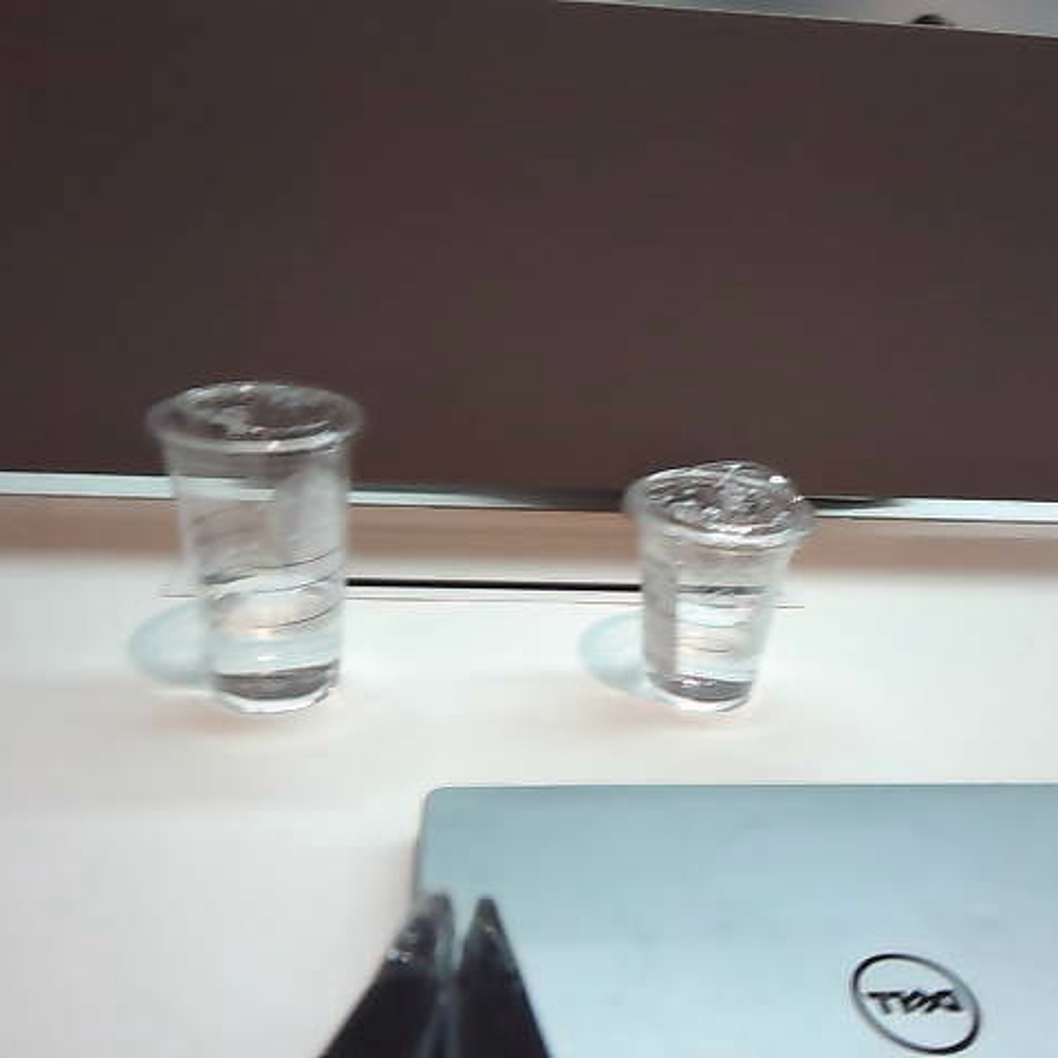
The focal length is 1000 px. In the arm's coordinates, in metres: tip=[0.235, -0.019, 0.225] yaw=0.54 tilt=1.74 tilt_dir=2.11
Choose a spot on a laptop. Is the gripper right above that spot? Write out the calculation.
Laptop: at (761, 904)
Where the gripper would land: below the picture
Error right in the picture ~ 0.089 m
Error up in the picture ~ 0.225 m
Picture right, in the arm's axes = (cos(yaw), sin(yaw)) = (cos(0.54), sin(0.54)) = (0.858, 0.514)
Picture up, in the arm's axes = (-sin(yaw), cos(yaw)) = (-0.514, 0.858)
Move = error right * picture right + error up * picture up = 0.089 * (0.858, 0.514) + 0.225 * (-0.514, 0.858) = (-0.039, 0.239) m
Goal = tip + move = (0.235, -0.019) + (-0.039, 0.239) = (0.196, 0.220) m
Length of the move = sqrt((-0.039)**2 + 0.239**2) = 0.242 m
Lined up (within 0.02 m)? 0.242 >= 0.02, so no
